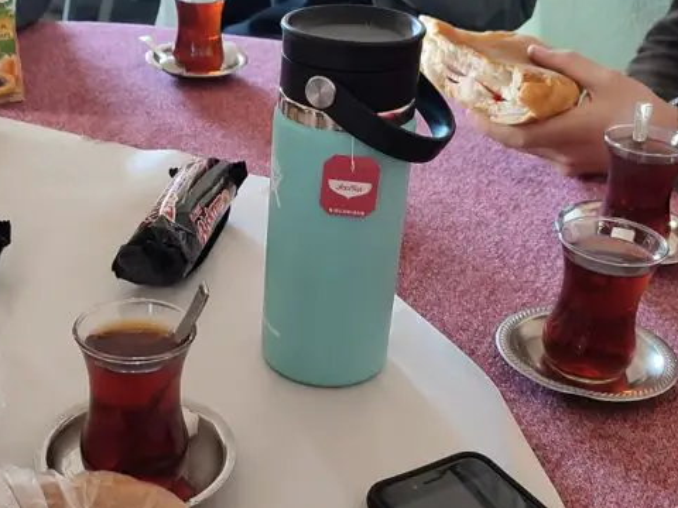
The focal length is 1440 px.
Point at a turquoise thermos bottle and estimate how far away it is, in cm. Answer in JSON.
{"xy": [343, 188], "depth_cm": 67.9}
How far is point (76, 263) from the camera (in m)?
0.855
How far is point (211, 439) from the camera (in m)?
0.683
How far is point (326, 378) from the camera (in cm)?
73.6
